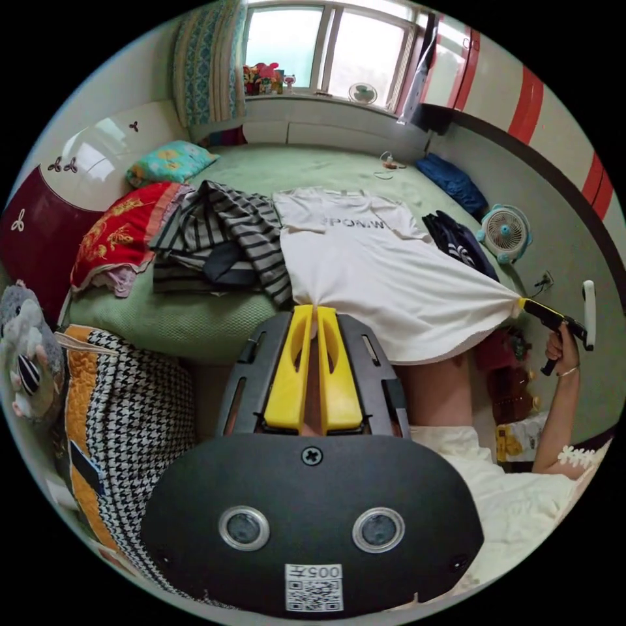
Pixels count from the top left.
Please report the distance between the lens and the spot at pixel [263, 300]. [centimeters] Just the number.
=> 42.3
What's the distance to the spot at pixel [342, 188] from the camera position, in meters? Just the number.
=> 0.715
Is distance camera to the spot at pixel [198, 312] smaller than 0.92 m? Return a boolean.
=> true
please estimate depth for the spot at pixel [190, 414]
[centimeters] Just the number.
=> 58.8
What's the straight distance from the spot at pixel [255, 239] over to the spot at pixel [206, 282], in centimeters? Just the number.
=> 16.3
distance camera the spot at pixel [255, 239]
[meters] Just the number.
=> 0.428
